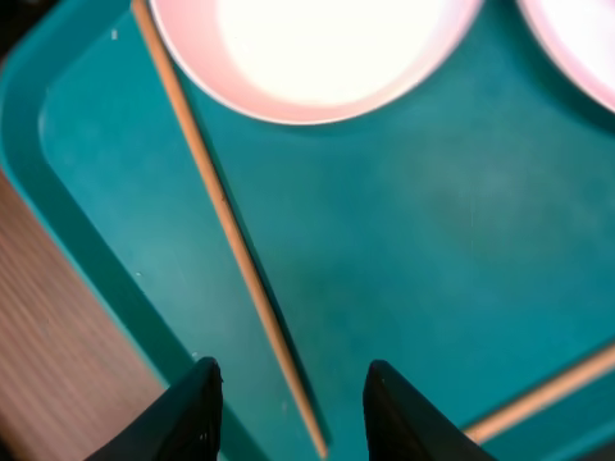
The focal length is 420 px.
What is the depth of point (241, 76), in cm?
18.2
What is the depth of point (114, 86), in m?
0.208
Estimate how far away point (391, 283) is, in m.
0.199
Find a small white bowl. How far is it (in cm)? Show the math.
Location: (301, 62)
Endpoints: (177, 62), (441, 62)
Apparent size = 441 − 177 = 264 px
Real size ≈ 10.4 cm
Distance from the camera = focal length × real size / apparent size = 420 × 10.4 / 264 = 16.5 cm
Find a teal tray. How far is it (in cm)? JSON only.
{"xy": [472, 223], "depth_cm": 18.9}
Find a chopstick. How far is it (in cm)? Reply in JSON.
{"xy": [247, 264], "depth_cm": 20.9}
